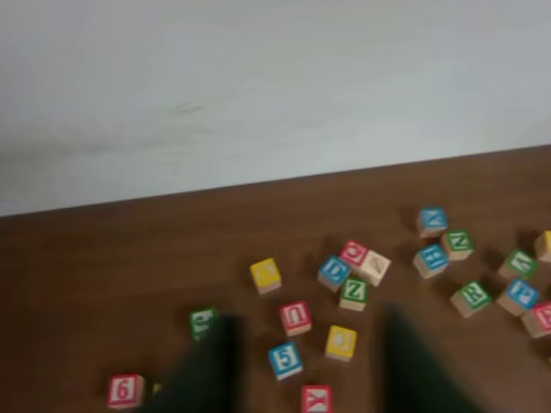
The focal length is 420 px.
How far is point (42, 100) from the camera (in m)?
0.445
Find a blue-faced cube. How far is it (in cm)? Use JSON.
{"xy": [431, 261], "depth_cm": 53.6}
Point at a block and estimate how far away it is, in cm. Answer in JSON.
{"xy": [285, 357], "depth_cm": 47.0}
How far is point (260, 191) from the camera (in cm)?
63.0
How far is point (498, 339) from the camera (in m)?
0.511
